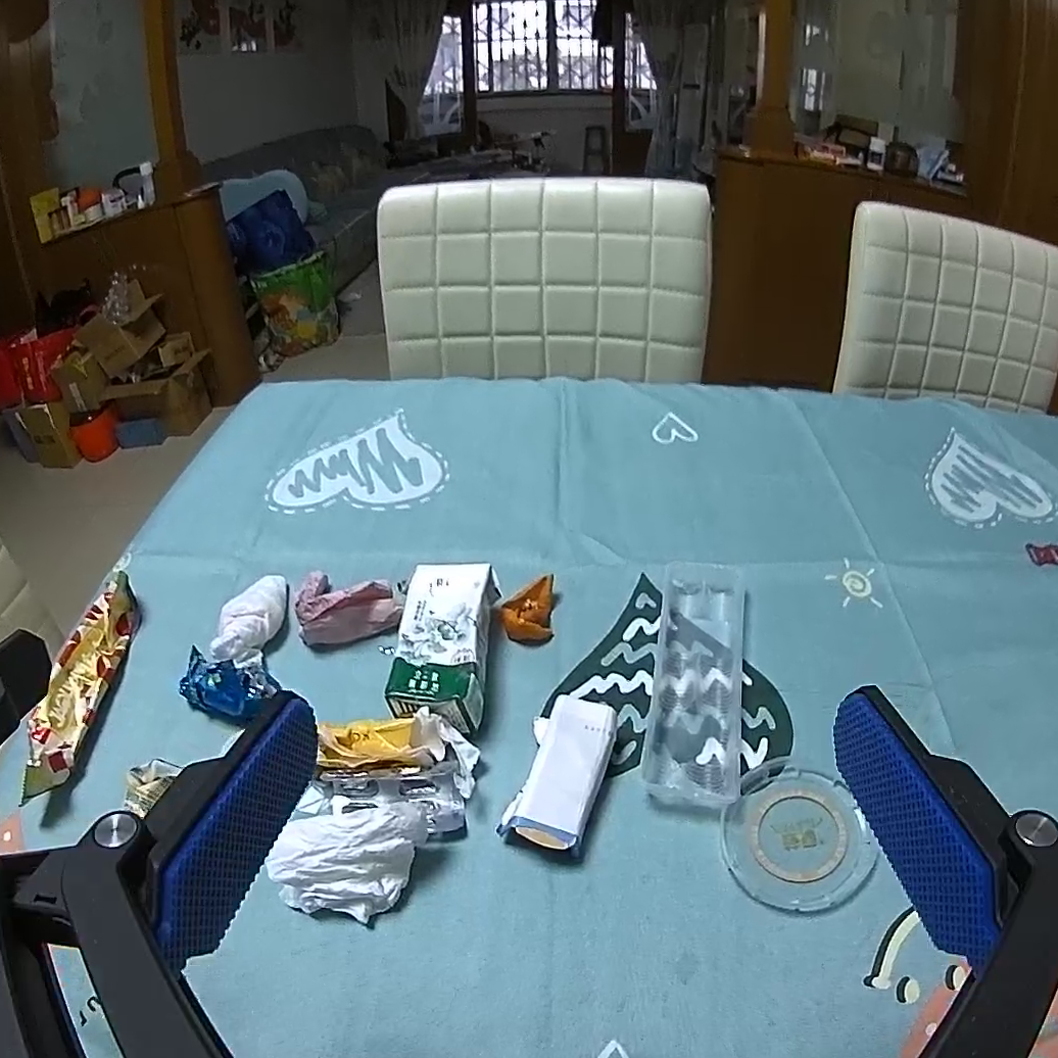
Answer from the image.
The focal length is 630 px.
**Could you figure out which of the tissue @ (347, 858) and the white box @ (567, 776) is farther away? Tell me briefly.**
The more distant is the white box.

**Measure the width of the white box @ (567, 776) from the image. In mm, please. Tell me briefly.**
Best guess: 36 millimeters.

